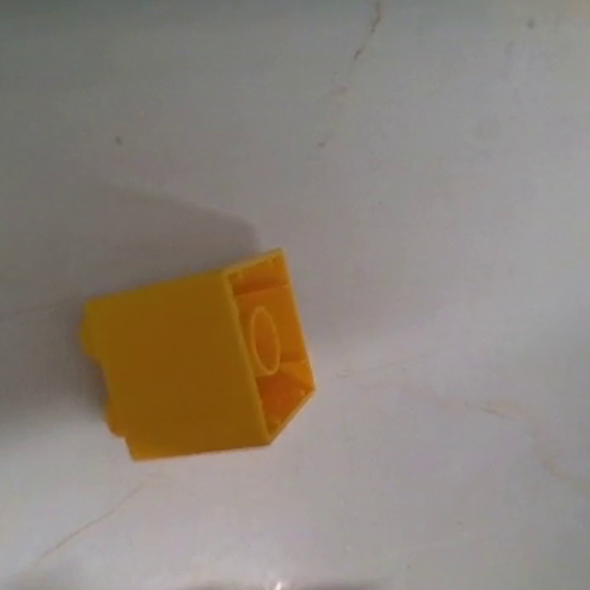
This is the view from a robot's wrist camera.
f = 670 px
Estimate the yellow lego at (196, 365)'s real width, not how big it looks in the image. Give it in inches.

1.6 in

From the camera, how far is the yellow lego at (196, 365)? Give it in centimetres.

11.5 cm

